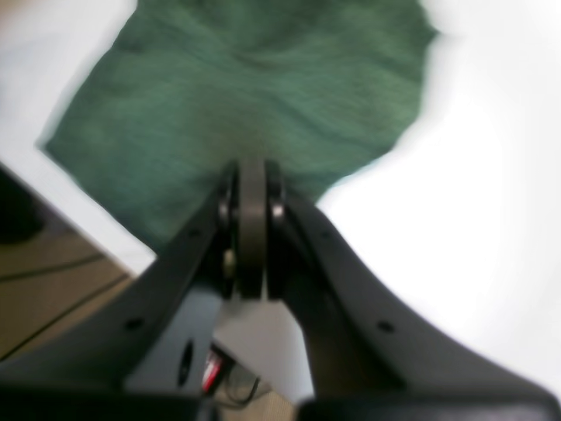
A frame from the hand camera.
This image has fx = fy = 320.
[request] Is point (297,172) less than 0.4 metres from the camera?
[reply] Yes.
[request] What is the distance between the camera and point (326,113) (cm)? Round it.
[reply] 21 centimetres.
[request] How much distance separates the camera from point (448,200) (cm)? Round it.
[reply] 20 centimetres.
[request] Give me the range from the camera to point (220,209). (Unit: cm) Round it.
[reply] 9 centimetres.
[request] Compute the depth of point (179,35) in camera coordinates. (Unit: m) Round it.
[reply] 0.23 metres.
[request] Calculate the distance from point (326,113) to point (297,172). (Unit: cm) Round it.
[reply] 4 centimetres.
